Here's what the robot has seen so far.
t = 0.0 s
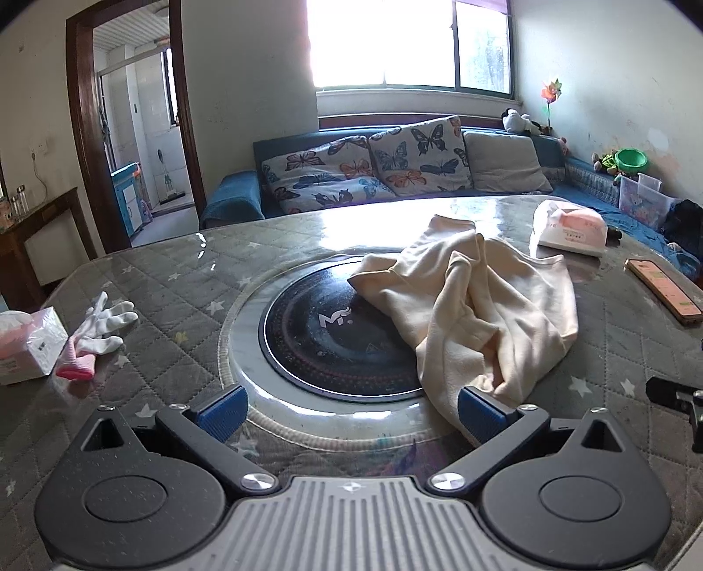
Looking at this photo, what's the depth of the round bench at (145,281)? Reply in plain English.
Looking through the camera, the round bench at (145,281) is about 43 cm away.
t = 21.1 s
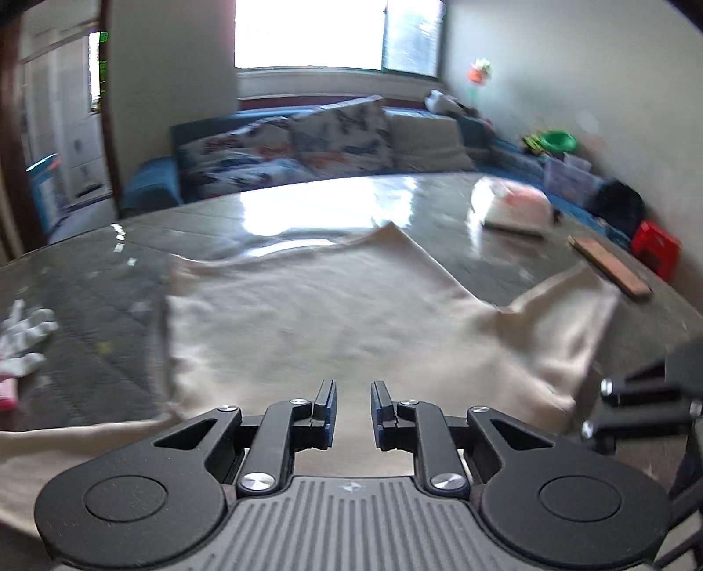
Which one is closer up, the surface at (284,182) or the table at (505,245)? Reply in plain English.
In the depth comparison of the surface at (284,182) and the table at (505,245), the closer one is the table at (505,245).
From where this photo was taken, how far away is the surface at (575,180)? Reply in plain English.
Seen from the camera, the surface at (575,180) lies at a depth of 164 cm.
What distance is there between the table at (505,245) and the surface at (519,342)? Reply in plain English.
The Euclidean distance from the table at (505,245) to the surface at (519,342) measures 21 cm.
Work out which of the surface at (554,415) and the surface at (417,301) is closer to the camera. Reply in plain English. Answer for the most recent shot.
In the depth comparison of the surface at (554,415) and the surface at (417,301), the closer one is the surface at (554,415).
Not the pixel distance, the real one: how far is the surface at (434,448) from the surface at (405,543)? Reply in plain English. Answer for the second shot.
From the surface at (434,448) to the surface at (405,543) it is 3 cm.
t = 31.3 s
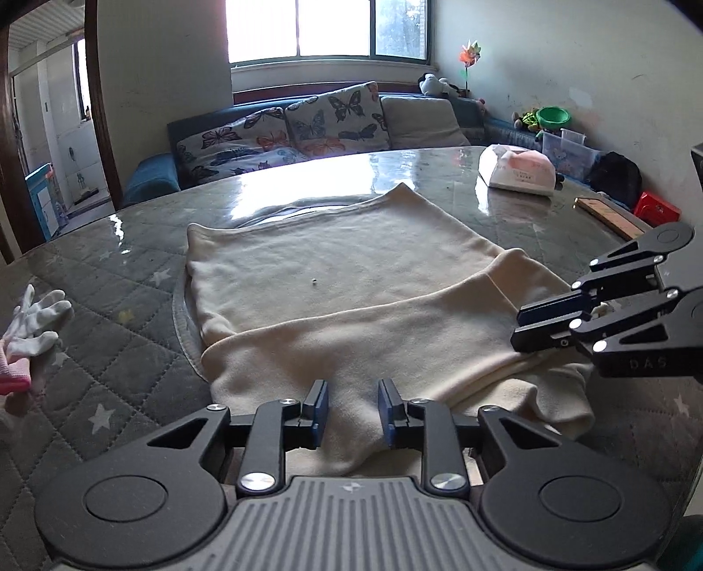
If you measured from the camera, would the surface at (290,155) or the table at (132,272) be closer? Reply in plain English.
In this photo, of the surface at (290,155) and the table at (132,272), the one closer to the camera is the table at (132,272).
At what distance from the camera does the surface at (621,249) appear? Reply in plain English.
The range from the camera to the surface at (621,249) is 16 cm.
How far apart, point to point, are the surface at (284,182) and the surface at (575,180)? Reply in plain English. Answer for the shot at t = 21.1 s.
Going straight from the surface at (284,182) to the surface at (575,180) covers 181 cm.
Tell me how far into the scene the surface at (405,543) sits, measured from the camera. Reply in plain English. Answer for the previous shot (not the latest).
From the lens, the surface at (405,543) is about 4 cm away.
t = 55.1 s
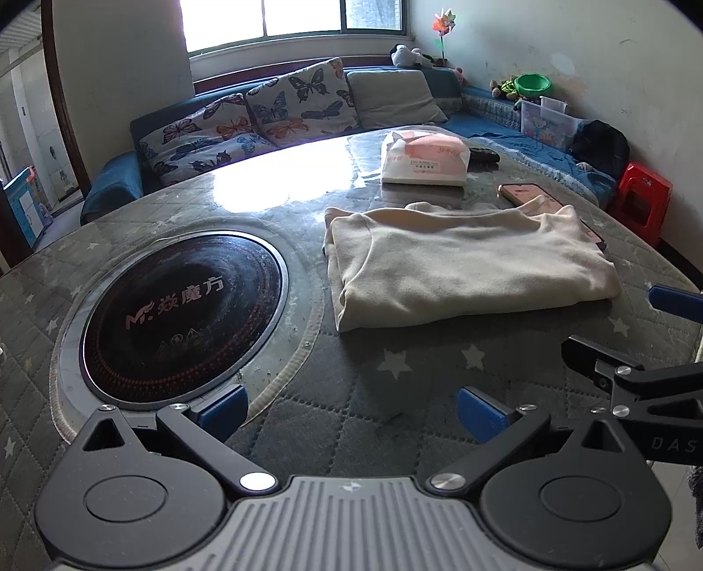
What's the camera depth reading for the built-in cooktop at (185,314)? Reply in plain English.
The built-in cooktop at (185,314) sits 27 cm from the camera.
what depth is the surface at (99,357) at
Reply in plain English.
The surface at (99,357) lies at roughly 24 cm from the camera.
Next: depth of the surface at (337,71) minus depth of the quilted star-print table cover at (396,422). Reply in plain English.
The distance from the camera to the surface at (337,71) minus the distance to the quilted star-print table cover at (396,422) comes out to 140 cm.
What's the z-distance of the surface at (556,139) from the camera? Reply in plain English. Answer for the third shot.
The camera depth at the surface at (556,139) is 164 cm.
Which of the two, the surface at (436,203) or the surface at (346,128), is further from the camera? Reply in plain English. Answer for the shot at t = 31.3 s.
Looking at the surface at (436,203) and the surface at (346,128), the one further back is the surface at (346,128).
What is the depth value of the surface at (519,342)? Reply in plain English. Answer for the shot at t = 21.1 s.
The surface at (519,342) has a depth from the camera of 26 cm.
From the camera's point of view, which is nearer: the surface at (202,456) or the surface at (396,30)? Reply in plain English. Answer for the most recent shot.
Between the surface at (202,456) and the surface at (396,30), the one that comes first in depth is the surface at (202,456).
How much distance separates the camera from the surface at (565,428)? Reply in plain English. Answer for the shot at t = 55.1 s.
The camera depth at the surface at (565,428) is 8 cm.
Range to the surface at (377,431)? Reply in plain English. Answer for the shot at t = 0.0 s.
Along the camera's viewing axis, the surface at (377,431) is 22 cm out.
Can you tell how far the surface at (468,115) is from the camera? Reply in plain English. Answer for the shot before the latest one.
Looking through the camera, the surface at (468,115) is about 215 cm away.
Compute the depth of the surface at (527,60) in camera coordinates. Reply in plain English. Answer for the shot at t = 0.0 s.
The surface at (527,60) appears at a camera distance of 209 cm.
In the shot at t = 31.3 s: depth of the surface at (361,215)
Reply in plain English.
The camera sees the surface at (361,215) at a depth of 37 cm.
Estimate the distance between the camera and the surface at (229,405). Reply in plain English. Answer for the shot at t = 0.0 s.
The camera's distance to the surface at (229,405) comes out to 11 cm.
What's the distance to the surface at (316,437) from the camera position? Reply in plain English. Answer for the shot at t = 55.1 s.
In camera coordinates, the surface at (316,437) has a depth of 19 cm.
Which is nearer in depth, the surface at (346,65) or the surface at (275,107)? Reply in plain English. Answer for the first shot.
Between the surface at (275,107) and the surface at (346,65), the nearer to the camera turns out to be the surface at (275,107).
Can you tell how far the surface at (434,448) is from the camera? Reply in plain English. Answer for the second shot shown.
The camera depth at the surface at (434,448) is 7 cm.
